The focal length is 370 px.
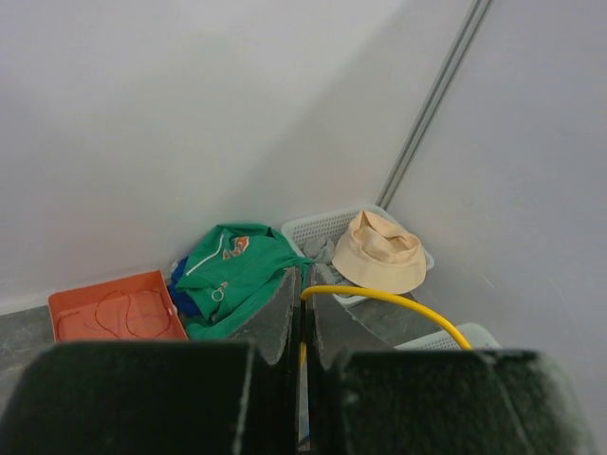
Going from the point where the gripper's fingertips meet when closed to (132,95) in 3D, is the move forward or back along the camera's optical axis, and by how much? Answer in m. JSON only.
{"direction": "forward", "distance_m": 0.417}

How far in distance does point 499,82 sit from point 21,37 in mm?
821

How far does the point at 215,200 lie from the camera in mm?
789

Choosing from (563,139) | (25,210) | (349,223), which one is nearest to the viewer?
(25,210)

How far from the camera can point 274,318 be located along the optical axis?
0.299 ft

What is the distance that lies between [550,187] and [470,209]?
0.181 metres

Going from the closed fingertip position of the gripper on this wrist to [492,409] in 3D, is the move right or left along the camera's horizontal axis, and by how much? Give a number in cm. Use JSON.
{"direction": "right", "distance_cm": 1.7}

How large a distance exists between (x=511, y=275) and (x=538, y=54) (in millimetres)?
449

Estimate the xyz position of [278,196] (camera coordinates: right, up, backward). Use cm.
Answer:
(-7.2, 7.6, -87.7)

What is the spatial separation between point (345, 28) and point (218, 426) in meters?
0.752

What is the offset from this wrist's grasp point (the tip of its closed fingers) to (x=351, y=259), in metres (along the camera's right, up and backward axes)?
(0.102, -0.053, -0.730)

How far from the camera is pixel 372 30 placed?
27.67 inches

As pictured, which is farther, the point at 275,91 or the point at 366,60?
the point at 366,60

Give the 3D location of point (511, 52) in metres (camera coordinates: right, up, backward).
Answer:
(0.409, 0.355, -0.741)

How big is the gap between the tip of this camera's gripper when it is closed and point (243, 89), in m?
0.579

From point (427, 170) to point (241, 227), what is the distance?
495mm

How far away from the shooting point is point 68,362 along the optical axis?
0.107ft

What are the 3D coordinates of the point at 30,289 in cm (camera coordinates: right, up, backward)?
(-53.3, -11.6, -70.4)

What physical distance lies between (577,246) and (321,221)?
0.556 m

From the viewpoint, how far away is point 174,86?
590 millimetres

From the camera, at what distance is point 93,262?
0.736 m

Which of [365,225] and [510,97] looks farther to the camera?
[365,225]

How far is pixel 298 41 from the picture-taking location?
644mm

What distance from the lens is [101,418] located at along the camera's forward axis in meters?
0.030

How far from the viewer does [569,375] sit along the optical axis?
2.432 ft

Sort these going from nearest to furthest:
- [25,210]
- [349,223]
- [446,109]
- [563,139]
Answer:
[25,210], [563,139], [446,109], [349,223]
